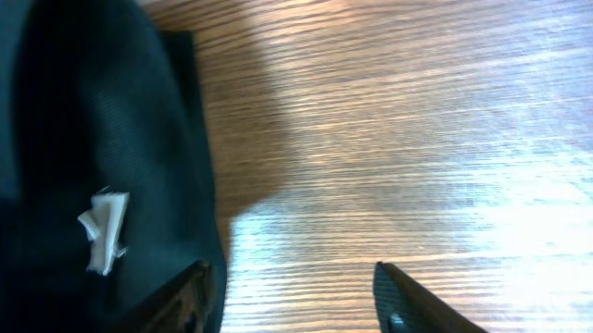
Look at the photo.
Prompt: Test item: indicate whether the black garment @ (102, 119) is located left or right of the gripper.
(A) left (B) right
Response: A

Prompt: How far must the jaws travel forward to reach the level of the black garment @ (102, 119)?
(A) 12.8 centimetres (B) 6.2 centimetres (C) 3.0 centimetres (D) 1.5 centimetres
Response: B

Prompt: The black garment @ (102, 119) relative to the end effector axis, up/down, as seen from the wrist camera?
(A) up 3.3 centimetres (B) down 3.3 centimetres
Response: A

